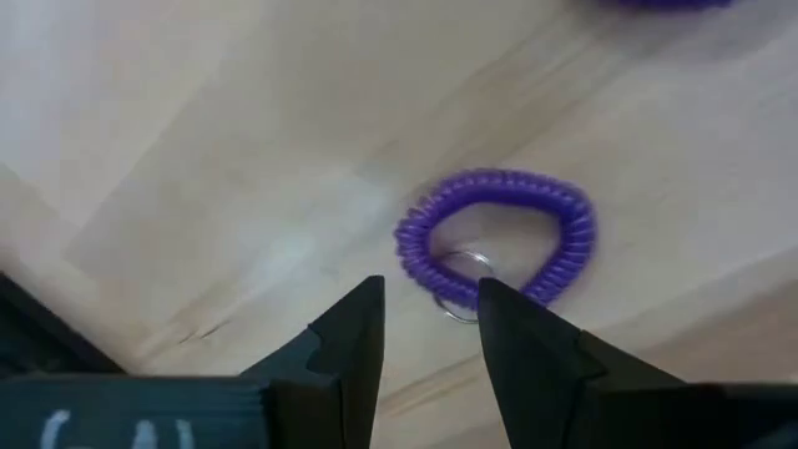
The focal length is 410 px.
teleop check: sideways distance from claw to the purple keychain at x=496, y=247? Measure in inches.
Close to 0.7 inches right.
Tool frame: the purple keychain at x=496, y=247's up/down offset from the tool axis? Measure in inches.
Approximately 0.3 inches up.
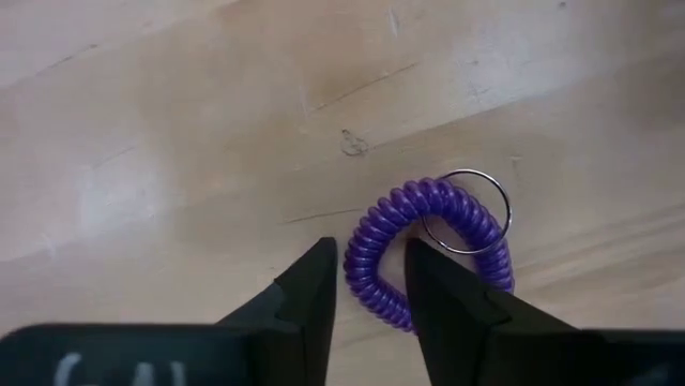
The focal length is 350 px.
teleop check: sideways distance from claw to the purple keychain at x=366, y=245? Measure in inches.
Close to 0.2 inches left.
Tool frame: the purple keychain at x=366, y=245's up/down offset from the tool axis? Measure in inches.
Approximately 0.5 inches up.
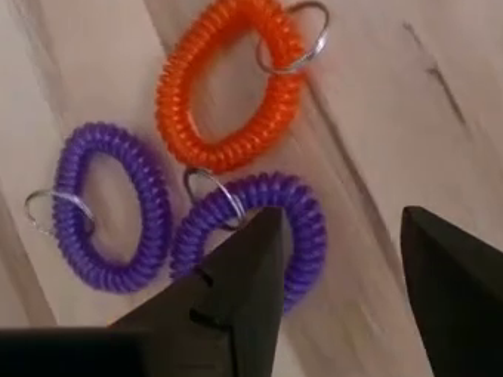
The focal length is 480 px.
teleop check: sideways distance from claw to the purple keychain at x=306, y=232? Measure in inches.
Close to 0.4 inches left.
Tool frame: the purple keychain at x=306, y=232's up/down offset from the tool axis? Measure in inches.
Approximately 0.8 inches down.
